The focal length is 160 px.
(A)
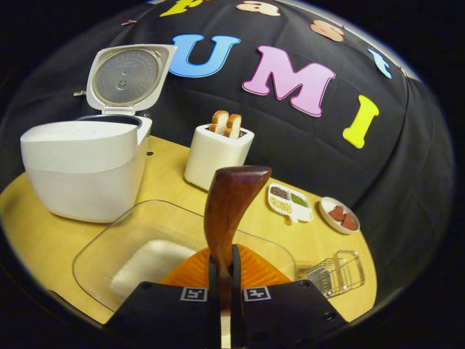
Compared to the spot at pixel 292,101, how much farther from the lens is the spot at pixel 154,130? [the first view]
11.2 centimeters
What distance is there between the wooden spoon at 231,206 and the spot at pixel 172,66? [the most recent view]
74.9 centimeters
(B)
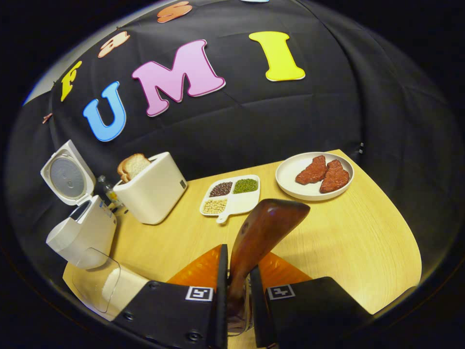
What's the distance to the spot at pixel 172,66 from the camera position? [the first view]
48.9 centimeters
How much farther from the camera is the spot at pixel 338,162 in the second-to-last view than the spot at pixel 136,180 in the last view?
29.4 centimeters
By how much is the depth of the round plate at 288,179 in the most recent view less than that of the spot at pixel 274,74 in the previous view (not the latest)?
12.8 centimeters
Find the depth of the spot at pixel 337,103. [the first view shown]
51.8 centimeters
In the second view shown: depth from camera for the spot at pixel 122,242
36.6 centimeters
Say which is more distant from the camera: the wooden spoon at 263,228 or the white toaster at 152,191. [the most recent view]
the white toaster
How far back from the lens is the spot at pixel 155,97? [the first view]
31.7 centimeters
